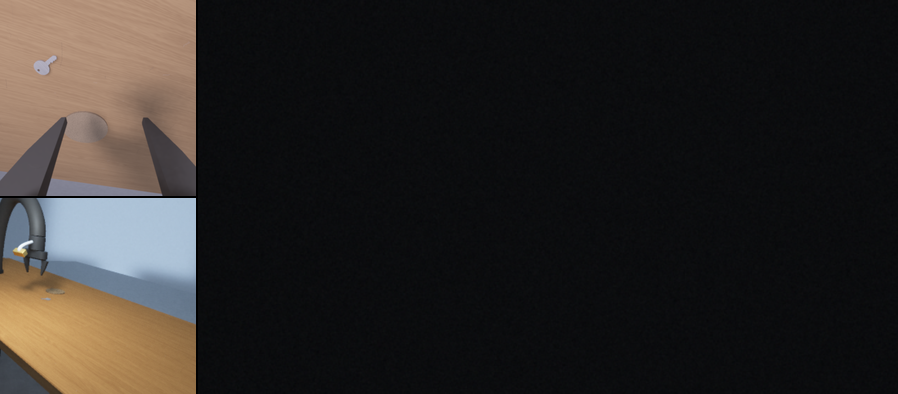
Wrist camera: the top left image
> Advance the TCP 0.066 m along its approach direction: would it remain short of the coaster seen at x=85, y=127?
yes
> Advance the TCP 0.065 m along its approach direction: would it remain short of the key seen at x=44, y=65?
yes
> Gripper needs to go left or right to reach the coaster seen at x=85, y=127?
left
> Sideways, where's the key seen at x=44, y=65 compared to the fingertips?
9.3 cm left
